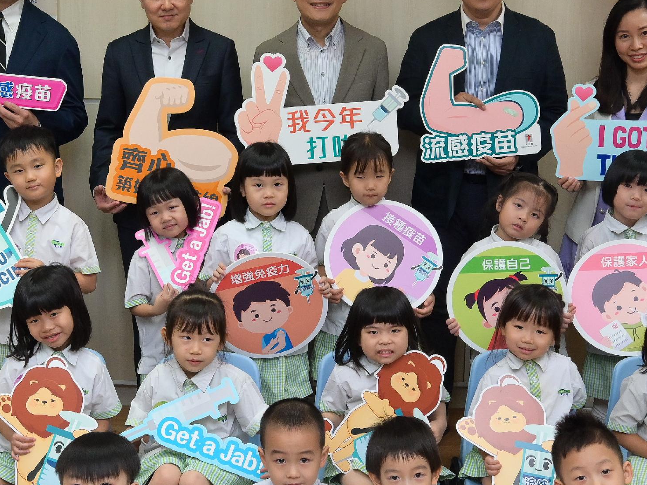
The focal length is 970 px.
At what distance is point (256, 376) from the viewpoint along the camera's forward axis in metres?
3.03

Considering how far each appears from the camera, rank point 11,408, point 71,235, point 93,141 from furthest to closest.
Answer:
1. point 93,141
2. point 71,235
3. point 11,408

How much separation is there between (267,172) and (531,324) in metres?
1.02

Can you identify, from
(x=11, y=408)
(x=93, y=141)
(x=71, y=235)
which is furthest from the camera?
(x=93, y=141)

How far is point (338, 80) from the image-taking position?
12.1 feet

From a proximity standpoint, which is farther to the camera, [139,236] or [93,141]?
[93,141]

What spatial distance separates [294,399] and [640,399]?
1.02 metres

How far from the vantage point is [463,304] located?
313cm

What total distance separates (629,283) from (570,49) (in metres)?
1.54

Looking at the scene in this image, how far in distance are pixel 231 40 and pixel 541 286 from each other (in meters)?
1.66

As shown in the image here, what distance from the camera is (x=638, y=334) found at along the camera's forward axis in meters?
3.06

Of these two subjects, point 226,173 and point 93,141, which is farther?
point 93,141

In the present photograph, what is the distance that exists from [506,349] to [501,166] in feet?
2.77

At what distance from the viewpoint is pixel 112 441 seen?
2475 mm

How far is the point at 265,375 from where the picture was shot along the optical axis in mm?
3219

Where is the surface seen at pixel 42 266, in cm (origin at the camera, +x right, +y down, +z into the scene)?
(-89, 8, 308)

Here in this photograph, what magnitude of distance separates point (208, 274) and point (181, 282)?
0.42 ft

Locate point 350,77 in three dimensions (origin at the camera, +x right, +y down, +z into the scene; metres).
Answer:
(0.10, -0.62, 3.66)

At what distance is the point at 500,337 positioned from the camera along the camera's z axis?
3.03 metres

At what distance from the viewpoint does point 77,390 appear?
2866 mm

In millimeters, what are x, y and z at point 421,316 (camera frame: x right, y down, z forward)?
(326, 247, 3225)

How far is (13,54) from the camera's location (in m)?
3.73

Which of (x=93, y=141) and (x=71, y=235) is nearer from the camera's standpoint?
(x=71, y=235)
